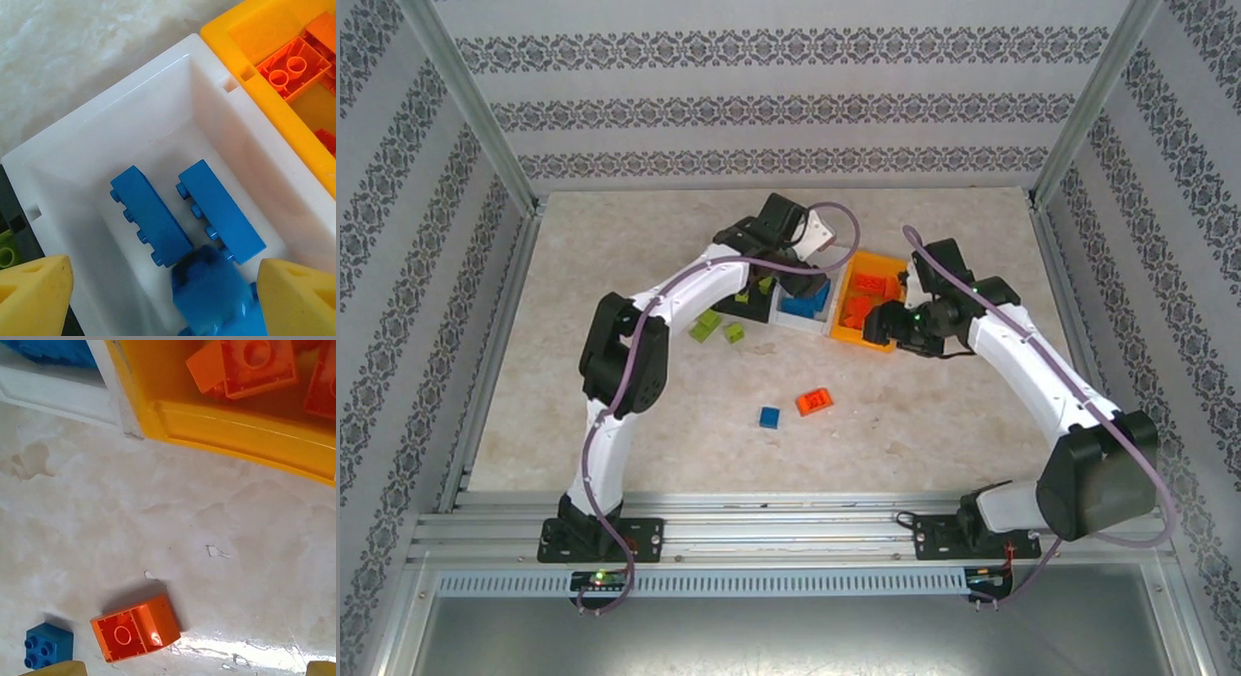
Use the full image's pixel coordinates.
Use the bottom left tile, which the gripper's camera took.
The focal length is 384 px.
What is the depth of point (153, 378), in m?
0.182
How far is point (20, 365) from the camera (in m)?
0.229
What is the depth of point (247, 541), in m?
0.230
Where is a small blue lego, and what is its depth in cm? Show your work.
Pixel: (47, 645)
Edge pixels: (25, 646), (73, 646)
Size in the image = 73 - 25 = 48 px
Actual size ~ 3.6 cm
Distance = focal length * actual size / size in the image = 384 * 3.6 / 48 = 28.8 cm
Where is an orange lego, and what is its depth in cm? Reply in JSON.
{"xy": [136, 628], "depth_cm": 24.6}
